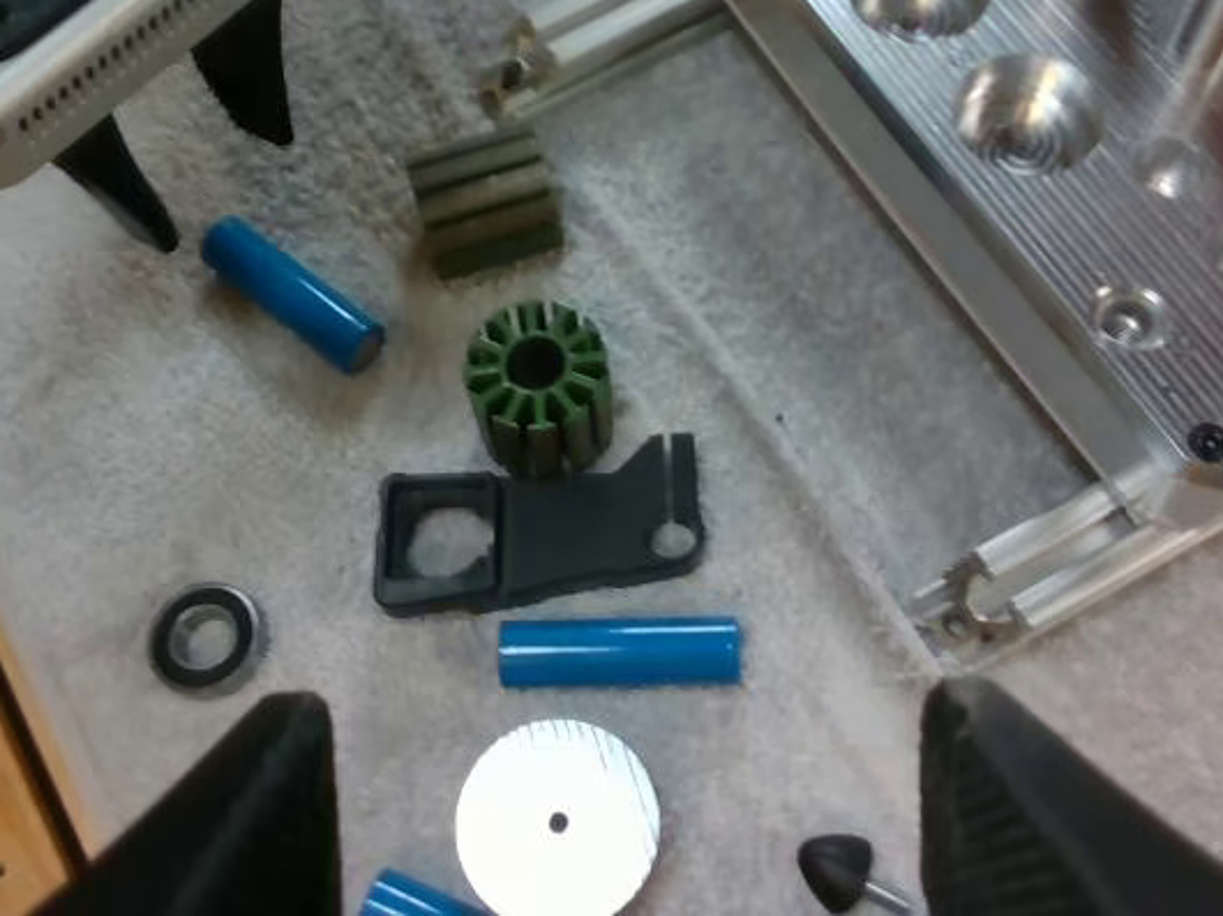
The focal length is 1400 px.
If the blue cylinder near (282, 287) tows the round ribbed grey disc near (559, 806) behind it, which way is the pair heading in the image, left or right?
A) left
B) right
A

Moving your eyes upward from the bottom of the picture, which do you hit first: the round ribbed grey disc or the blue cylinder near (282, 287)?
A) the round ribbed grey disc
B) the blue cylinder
A

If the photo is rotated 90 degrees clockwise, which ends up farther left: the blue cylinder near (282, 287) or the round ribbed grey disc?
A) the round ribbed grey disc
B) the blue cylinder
A

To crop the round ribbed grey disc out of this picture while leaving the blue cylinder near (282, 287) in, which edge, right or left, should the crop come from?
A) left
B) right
B

